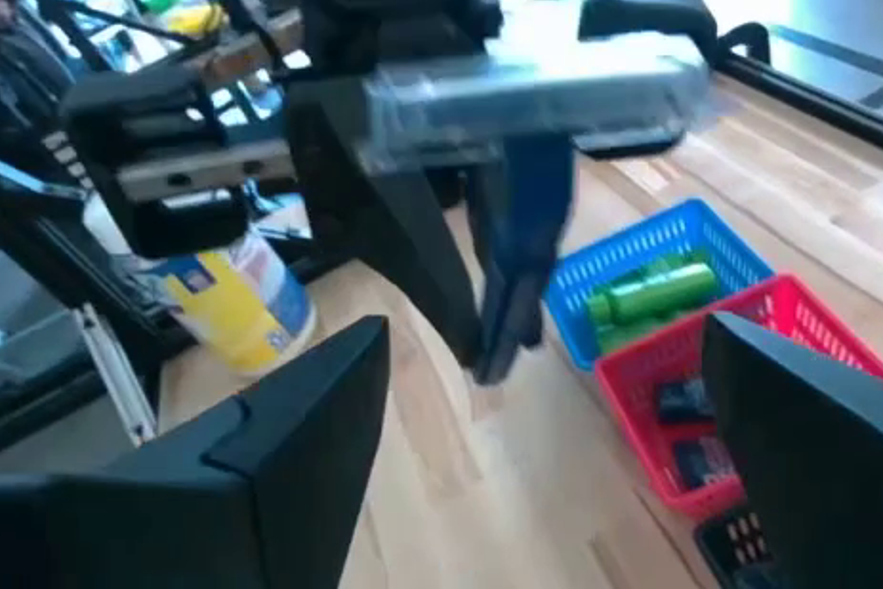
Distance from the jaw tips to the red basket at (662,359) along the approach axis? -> approx. 279mm
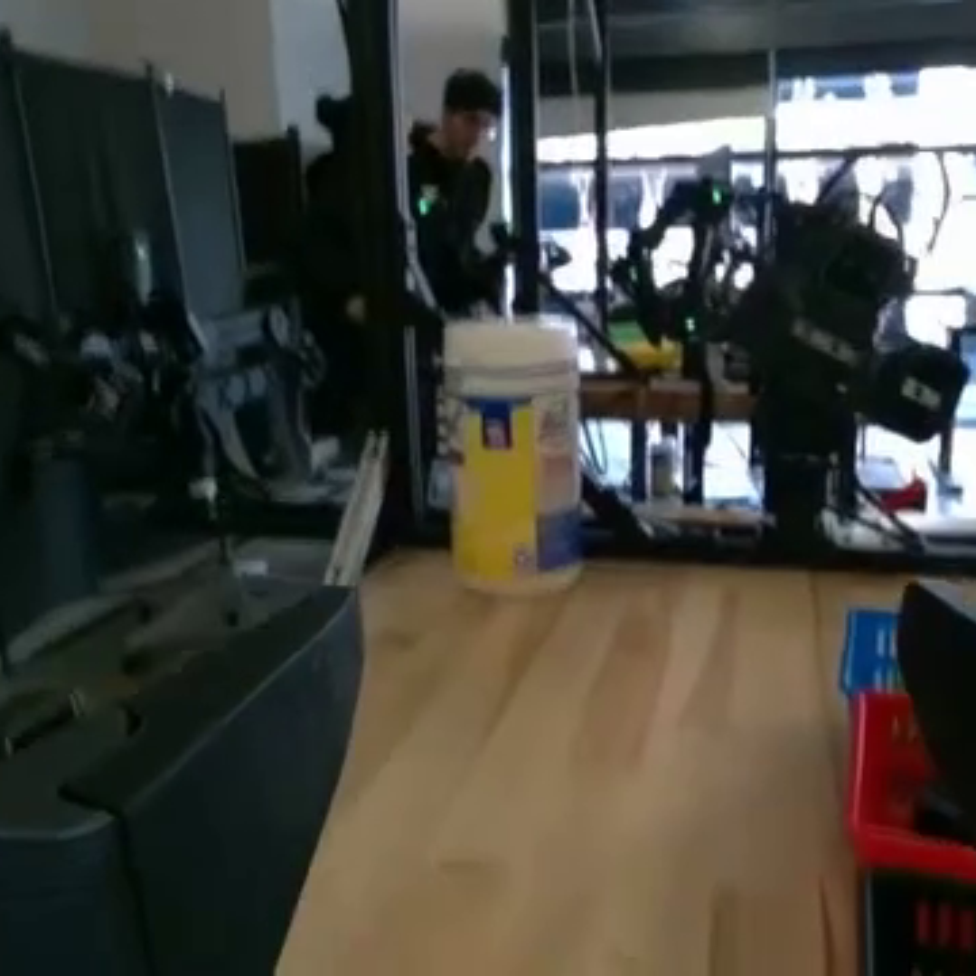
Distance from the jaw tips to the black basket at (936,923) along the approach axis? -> approx. 129mm
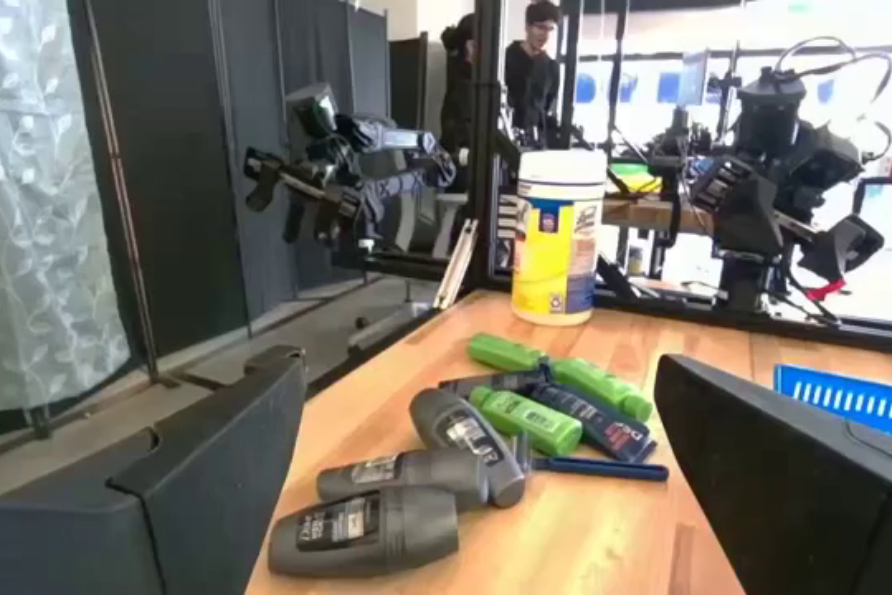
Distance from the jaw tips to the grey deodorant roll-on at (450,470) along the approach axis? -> approx. 184mm
